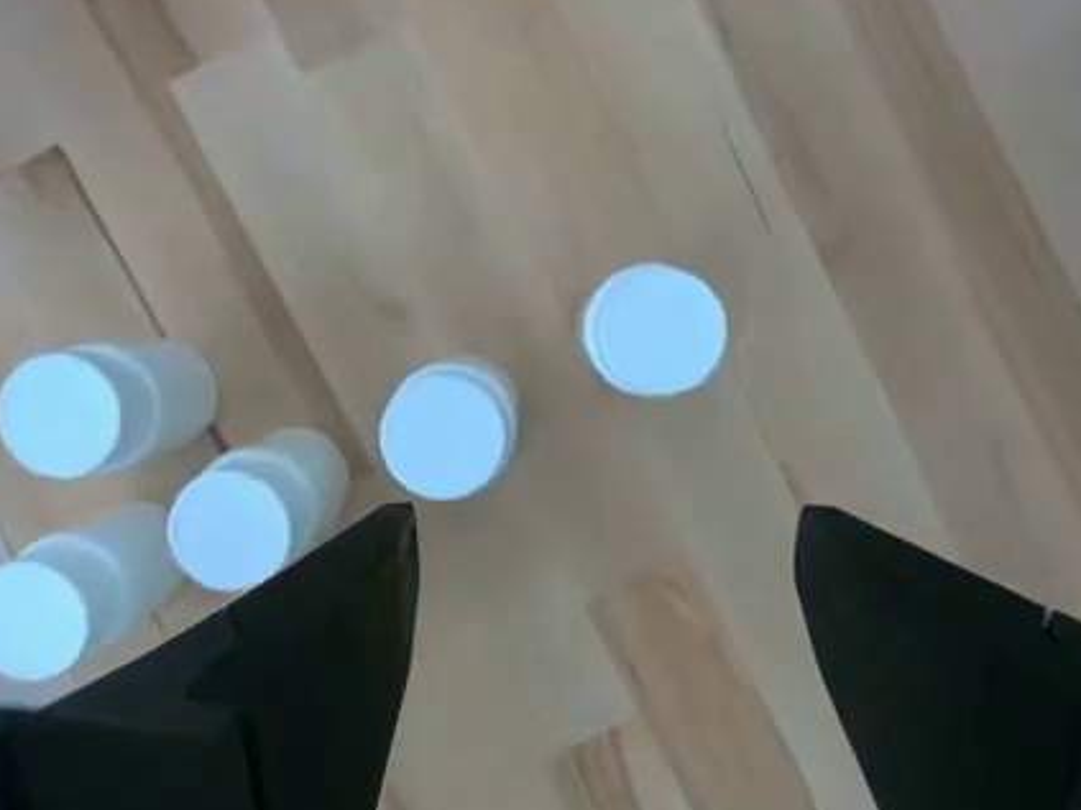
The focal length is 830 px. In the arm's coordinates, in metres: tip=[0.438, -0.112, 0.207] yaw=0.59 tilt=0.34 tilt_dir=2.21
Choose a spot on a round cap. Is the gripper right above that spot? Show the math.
Round cap: at (658, 320)
Where the gripper would land: (578, 442)
Error right in the picture ≈ 0.021 m
Error up in the picture ≈ 0.039 m
Picture right, in the arm's axes = (cos(yaw), sin(yaw)) = (cos(0.59), sin(0.59)) = (0.831, 0.556)
Picture up, in the arm's axes = (-sin(yaw), cos(yaw)) = (-0.556, 0.831)
Move = error right × picture right + error up × picture up = 0.021 × (0.831, 0.556) + 0.039 × (-0.556, 0.831) = (-0.004, 0.044) m
Target = tip + move = (0.438, -0.112) + (-0.004, 0.044) = (0.434, -0.068) m
Length of the move = √((-0.004)² + 0.044²) = 0.044 m
Lined up (within 0.02 m)? 0.044 ≥ 0.02, so no
